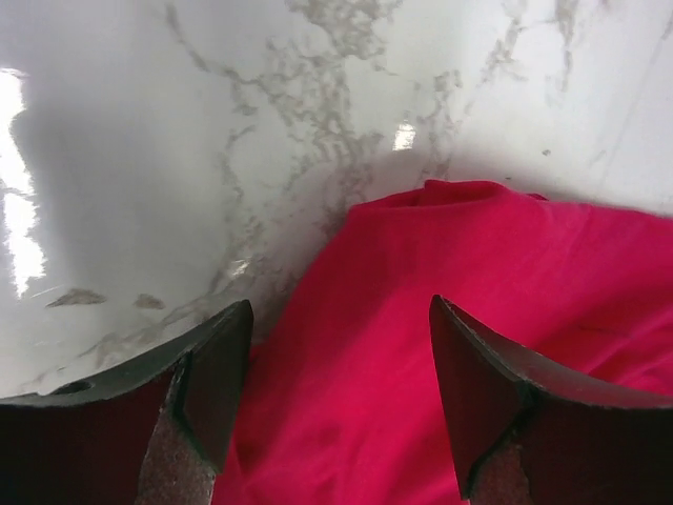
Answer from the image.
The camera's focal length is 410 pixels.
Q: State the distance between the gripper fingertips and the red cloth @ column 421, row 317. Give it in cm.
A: Roughly 3.9 centimetres.
